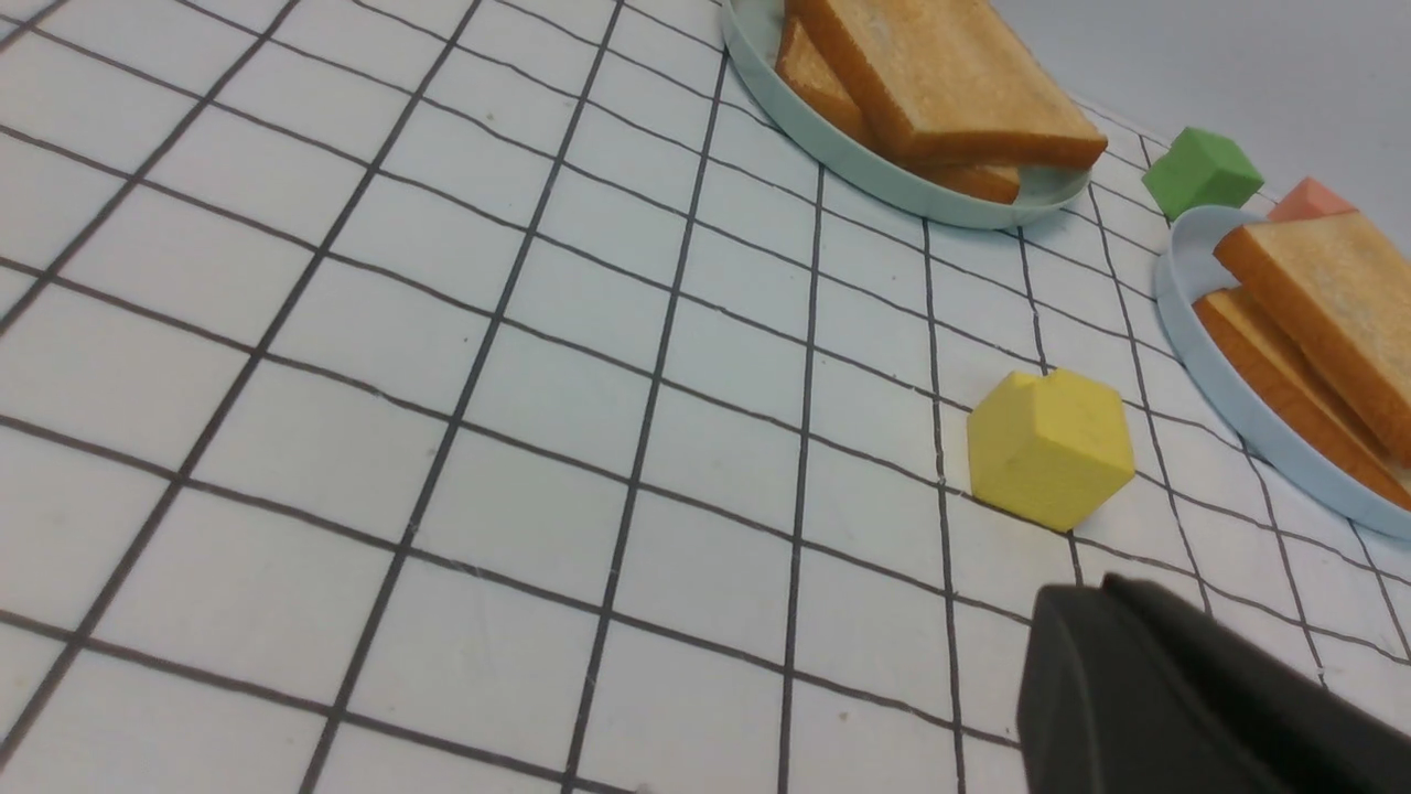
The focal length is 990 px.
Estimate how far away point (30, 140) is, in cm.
24.7
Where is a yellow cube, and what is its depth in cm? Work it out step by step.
Location: (1047, 446)
Endpoints: (1046, 376), (1055, 531)
Size in pixels = sqrt((1055 - 1046)^2 + (531 - 376)^2) = 155 px
Real size: about 4.9 cm
Distance = focal length * real size / size in pixels = 990 * 4.9 / 155 = 31.3 cm
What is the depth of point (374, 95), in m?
0.312
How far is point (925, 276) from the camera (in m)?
0.377
